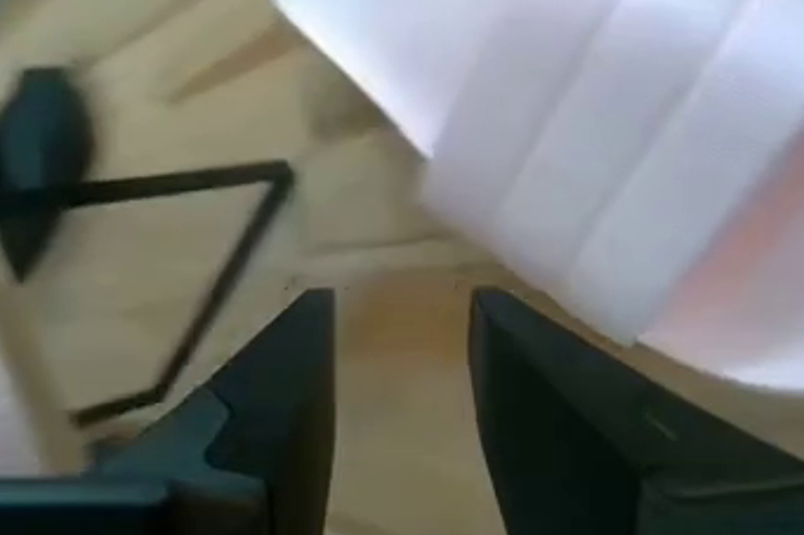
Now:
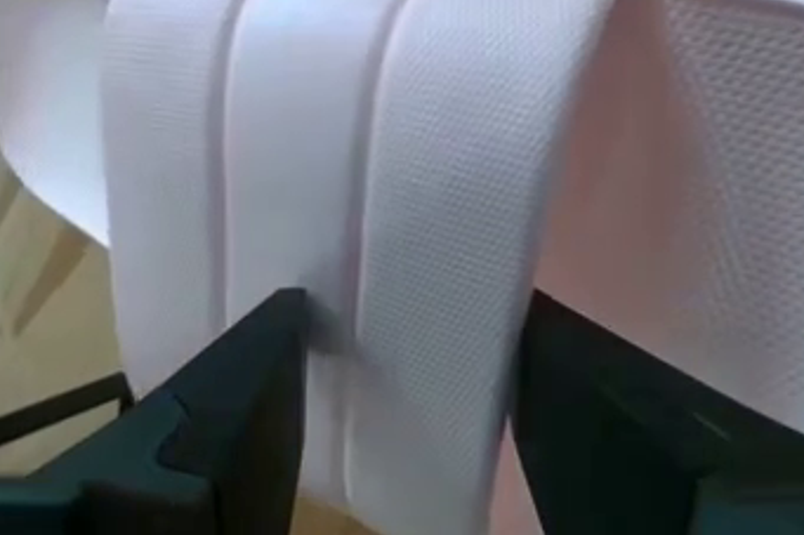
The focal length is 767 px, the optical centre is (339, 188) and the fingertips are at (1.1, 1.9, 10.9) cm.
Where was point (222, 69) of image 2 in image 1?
[596, 31]
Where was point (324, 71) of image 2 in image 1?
[671, 48]
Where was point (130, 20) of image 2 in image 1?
out of view
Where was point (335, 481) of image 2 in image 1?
[571, 259]
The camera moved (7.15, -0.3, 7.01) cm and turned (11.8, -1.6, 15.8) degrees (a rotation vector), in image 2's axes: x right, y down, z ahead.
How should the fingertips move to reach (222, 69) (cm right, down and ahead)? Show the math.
Match in image 1: (596, 31)
Lens distortion: small
Corrected for the turn = (596, 31) rotated by (-11.8, 1.6, -15.8) degrees = (582, 123)
Parallax in x = 582 − 222 = 360 px
Pixels from centre = 582 − 339 = 243 px
Depth = (focal length × move right − pixels from centre × move ahead) / parallax = (767 × 7.15 − 243 × 7.01) / 360 = (5484.05 − 1703.43) / 360 = 3780.62 / 360 = 10.5 cm
Right of the camera = (x − centre x) × depth / focal length = (222 − 339) × 10.5 / 767 = -1.6 cm
Down from the camera = (y − centre y) × depth / focal length = (69 − 188) × 10.5 / 767 = -1.6 cm
From the fingertips = (right, down, depth) − fingertips = (-1.6, -1.6, 10.5) − (1.1, 1.9, 10.9) = (-2.7, -3.5, -0.4) cm
Between the fingers? no
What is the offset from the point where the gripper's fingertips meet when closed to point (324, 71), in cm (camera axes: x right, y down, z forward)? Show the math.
Match in image 1: (671, 48)
Lens distortion: small
Corrected for the turn = (671, 48) rotated by (-11.8, 1.6, -15.8) degrees = (658, 119)
Parallax in x = 658 − 324 = 334 px
Pixels from centre = 658 − 339 = 319 px
Depth = (focal length × move right − pixels from centre × move ahead) / parallax = (767 × 7.15 − 319 × 7.01) / 334 = (5484.05 − 2236.19) / 334 = 3247.86 / 334 = 9.7 cm
Right of the camera = (x − centre x) × depth / focal length = (324 − 339) × 9.7 / 767 = -0.2 cm
Down from the camera = (y − centre y) × depth / focal length = (71 − 188) × 9.7 / 767 = -1.5 cm
From the fingertips = (right, down, depth) − fingertips = (-0.2, -1.5, 9.7) − (1.1, 1.9, 10.9) = (-1.3, -3.4, -1.2) cm
Between the fingers? no
